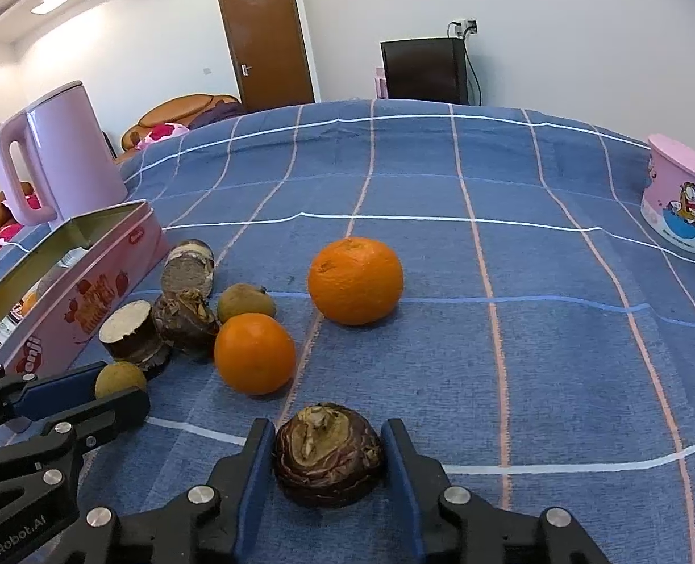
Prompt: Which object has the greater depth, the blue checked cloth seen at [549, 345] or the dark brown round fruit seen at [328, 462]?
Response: The blue checked cloth

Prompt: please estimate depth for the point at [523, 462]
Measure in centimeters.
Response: Roughly 10.4 centimeters

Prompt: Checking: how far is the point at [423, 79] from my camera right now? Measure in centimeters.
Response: Roughly 157.0 centimeters

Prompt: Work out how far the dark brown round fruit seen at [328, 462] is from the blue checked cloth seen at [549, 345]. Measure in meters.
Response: Roughly 0.117 meters

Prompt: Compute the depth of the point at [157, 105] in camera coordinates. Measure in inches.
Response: Roughly 130.7 inches

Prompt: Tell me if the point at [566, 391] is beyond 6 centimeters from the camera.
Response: Yes

